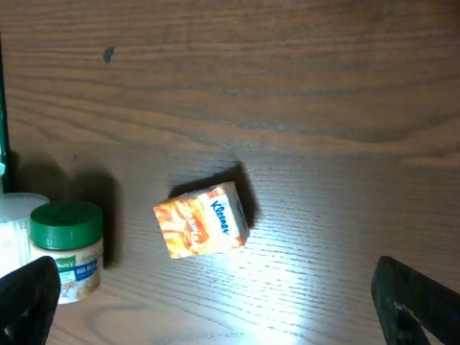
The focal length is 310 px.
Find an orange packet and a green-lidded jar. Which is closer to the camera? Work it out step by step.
Orange packet: pixel (200, 217), depth ≈ 25.6 cm
Green-lidded jar: pixel (64, 221), depth ≈ 28.4 cm
Compare the depths: 25.6 < 28.4
Closer to the camera: orange packet
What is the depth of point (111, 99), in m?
0.298
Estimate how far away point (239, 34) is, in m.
0.245
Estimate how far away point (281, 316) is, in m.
0.285
